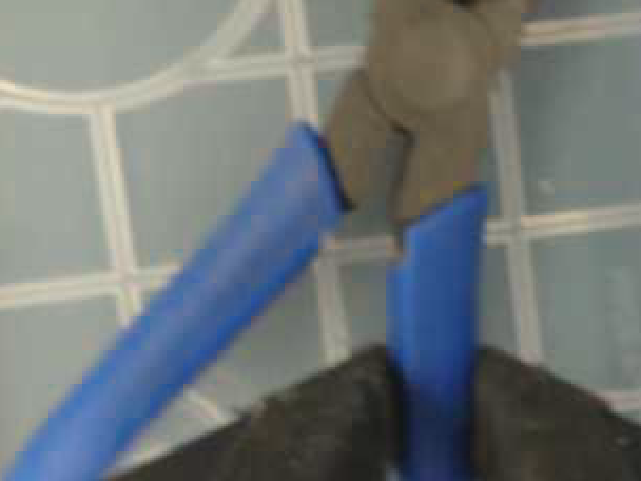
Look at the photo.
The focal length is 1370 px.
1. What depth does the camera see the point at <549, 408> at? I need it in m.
0.124 meters
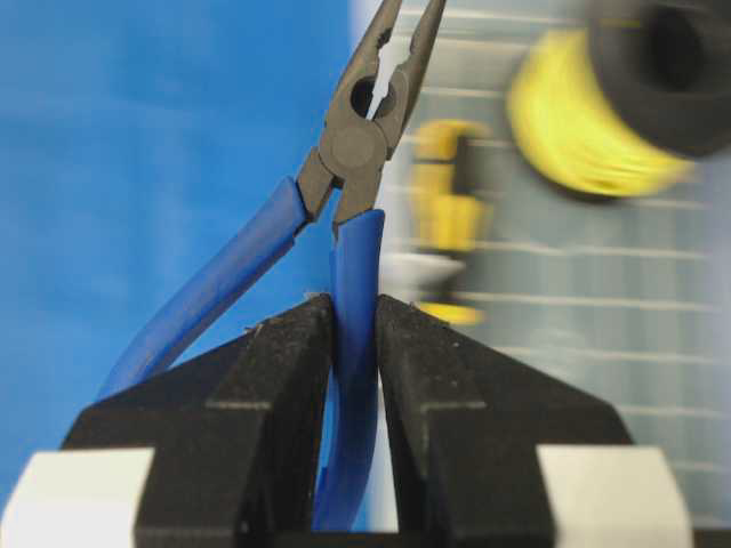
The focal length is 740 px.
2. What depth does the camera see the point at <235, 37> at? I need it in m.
0.357 meters
